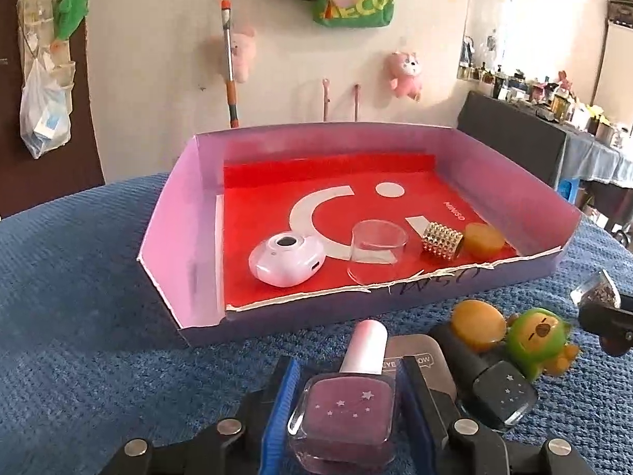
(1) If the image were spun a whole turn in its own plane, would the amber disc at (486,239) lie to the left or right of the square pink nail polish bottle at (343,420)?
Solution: right
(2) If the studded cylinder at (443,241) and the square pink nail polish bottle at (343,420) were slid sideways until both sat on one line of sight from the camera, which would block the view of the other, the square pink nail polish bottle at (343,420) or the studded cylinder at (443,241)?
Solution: the square pink nail polish bottle
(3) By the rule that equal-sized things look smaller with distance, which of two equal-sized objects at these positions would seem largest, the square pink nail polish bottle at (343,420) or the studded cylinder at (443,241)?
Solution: the square pink nail polish bottle
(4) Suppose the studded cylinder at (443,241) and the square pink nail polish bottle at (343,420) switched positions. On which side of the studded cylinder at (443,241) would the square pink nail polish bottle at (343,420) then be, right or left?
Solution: right
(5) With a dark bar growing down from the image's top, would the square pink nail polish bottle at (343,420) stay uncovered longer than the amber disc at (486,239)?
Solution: yes
